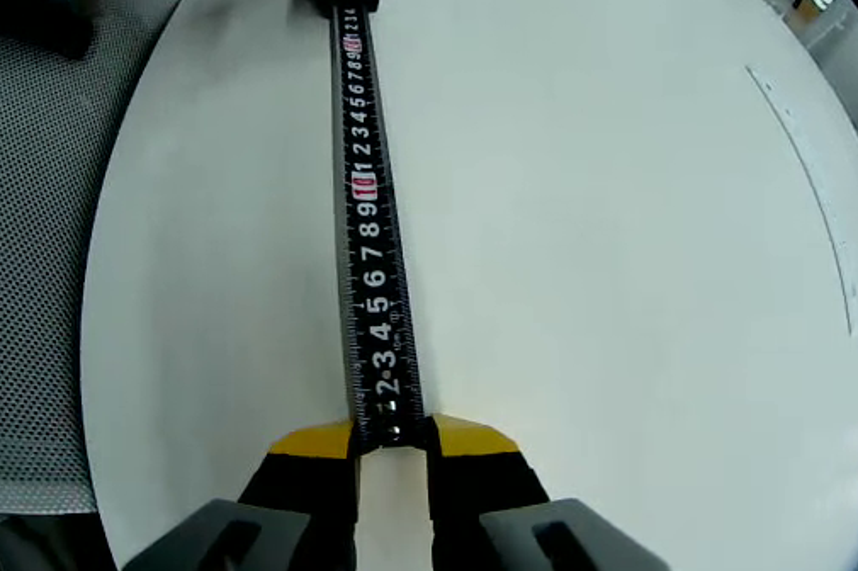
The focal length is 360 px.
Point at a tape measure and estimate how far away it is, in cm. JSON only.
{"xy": [376, 310], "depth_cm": 12.8}
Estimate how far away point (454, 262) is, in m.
0.15
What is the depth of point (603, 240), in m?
0.14
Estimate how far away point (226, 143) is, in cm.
17.6
